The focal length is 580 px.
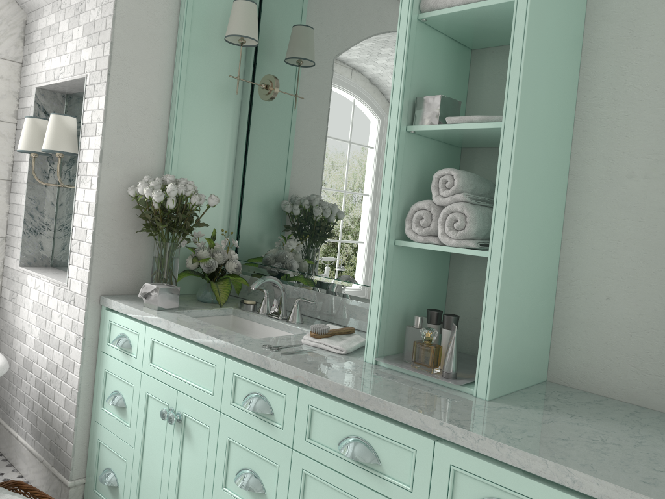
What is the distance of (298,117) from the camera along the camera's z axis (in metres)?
3.05

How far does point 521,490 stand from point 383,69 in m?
1.89

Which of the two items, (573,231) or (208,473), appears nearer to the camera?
(573,231)

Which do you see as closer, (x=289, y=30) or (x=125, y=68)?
(x=125, y=68)

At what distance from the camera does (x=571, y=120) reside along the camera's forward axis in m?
2.05

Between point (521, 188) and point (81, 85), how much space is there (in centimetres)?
257

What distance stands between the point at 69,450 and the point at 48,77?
2.07m

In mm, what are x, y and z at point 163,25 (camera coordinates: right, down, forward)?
(-890, -1054, 3040)

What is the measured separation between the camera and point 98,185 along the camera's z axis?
2.85m

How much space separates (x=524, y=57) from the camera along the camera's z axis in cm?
175

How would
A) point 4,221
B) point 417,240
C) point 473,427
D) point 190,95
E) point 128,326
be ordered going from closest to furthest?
point 473,427 → point 417,240 → point 128,326 → point 190,95 → point 4,221

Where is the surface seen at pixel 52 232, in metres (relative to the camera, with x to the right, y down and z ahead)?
(-1.76, 0.05, 3.61)

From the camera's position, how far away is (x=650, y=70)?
1909 mm

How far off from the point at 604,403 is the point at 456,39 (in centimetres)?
142

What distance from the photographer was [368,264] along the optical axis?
2671 millimetres

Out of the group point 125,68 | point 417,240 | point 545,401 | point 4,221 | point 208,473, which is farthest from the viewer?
point 4,221

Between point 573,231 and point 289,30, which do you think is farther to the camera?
point 289,30

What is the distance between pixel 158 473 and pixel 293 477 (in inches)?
34.4

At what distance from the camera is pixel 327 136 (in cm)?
290

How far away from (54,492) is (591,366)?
271cm

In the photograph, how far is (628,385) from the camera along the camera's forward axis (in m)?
1.90

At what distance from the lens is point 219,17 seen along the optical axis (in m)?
3.22

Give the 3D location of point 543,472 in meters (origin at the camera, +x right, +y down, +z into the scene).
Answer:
(0.49, 0.58, 1.35)
